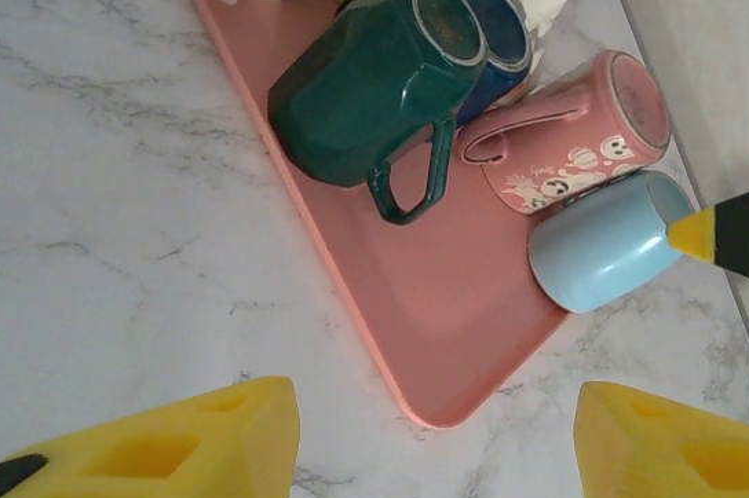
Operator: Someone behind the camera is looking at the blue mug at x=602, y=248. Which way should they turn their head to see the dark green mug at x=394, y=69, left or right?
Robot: left
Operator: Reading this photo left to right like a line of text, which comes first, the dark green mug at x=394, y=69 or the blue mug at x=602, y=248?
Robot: the dark green mug
